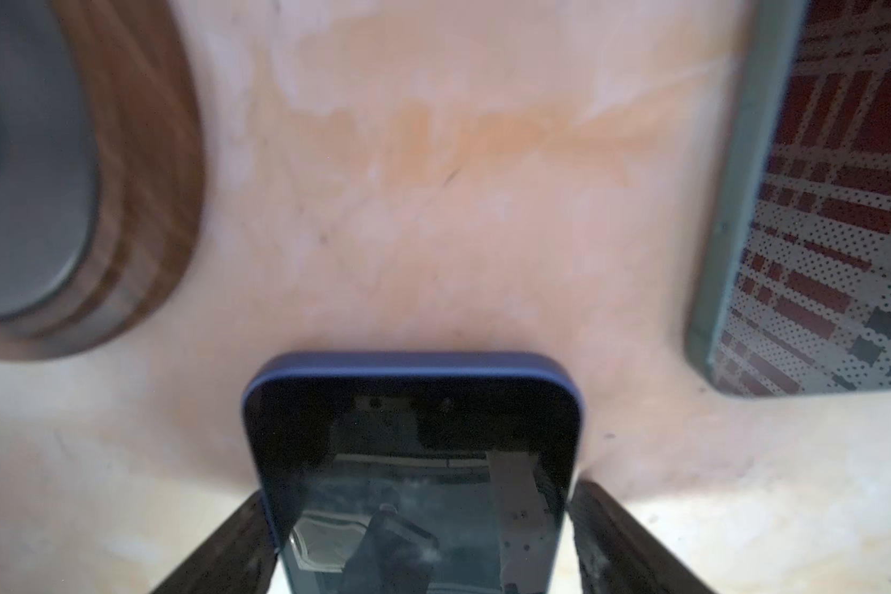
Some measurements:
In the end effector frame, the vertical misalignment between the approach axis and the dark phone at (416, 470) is 2.1 cm up.
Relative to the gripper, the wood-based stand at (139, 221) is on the left.
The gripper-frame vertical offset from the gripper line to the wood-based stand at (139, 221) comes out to 7.3 cm up.
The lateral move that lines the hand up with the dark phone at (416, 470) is 0.1 cm left.
